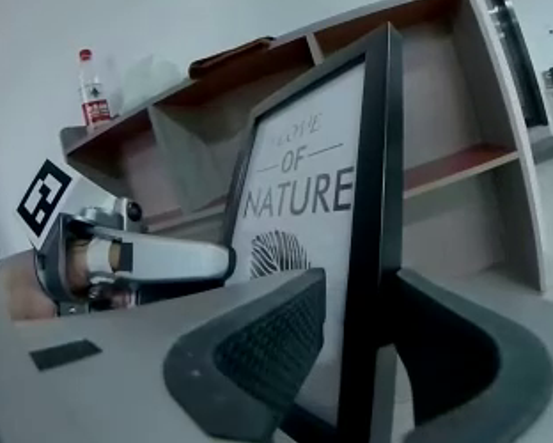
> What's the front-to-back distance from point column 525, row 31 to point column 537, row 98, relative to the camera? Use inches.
Point column 537, row 98 is 13.2 inches farther back.
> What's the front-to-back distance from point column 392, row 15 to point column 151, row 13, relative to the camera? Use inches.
Point column 151, row 13 is 8.8 inches farther back.
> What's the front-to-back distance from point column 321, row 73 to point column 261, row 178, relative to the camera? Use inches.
Point column 261, row 178 is 1.6 inches farther back.
